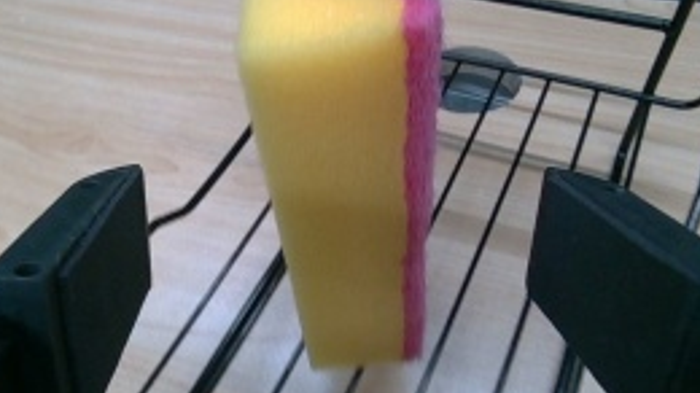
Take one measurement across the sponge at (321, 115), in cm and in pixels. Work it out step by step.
Actual span ≈ 2.9 cm
Endpoints: (251, 115), (434, 115)
Span in pixels = 434 - 251 = 183 px
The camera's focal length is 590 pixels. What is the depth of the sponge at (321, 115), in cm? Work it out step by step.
Depth = focal length * actual span / span in pixels = 590 * 2.9 / 183 = 9.3 cm
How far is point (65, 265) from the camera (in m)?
0.073
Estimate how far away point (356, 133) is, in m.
0.093
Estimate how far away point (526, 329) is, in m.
0.198
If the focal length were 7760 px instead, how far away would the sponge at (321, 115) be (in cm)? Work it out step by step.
Depth = focal length * actual span / span in pixels = 7760 * 2.9 / 183 = 123.0 cm
